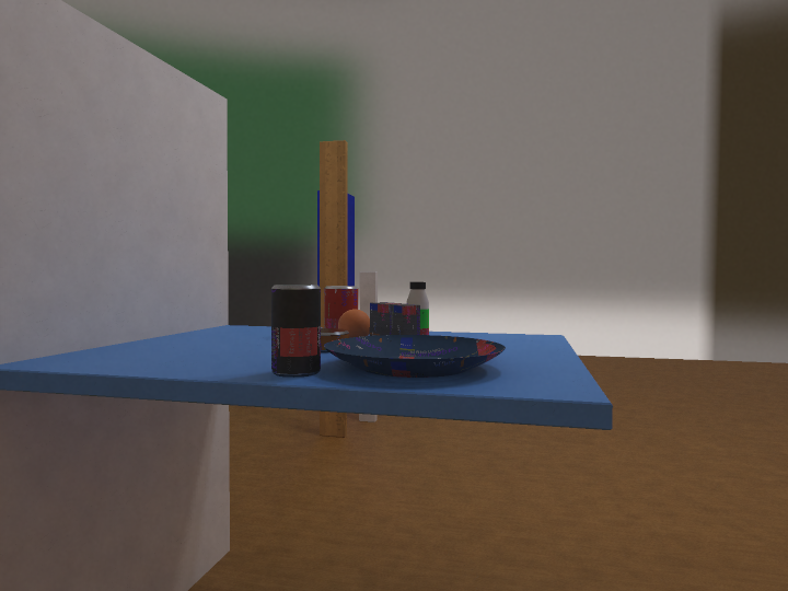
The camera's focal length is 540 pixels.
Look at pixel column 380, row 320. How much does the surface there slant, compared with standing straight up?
about 0 degrees
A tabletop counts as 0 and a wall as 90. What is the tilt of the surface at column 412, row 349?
about 28 degrees
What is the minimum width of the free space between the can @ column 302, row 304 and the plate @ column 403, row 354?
about 0.7 cm
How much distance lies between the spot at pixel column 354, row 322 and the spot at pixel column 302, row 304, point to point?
about 34.2 cm
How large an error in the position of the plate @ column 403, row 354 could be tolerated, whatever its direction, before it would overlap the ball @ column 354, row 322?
about 14.0 cm
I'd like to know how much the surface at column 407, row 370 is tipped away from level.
about 29 degrees
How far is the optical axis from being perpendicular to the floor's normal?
about 2 degrees
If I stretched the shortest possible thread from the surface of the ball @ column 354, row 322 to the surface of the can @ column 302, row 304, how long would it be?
about 27.6 cm
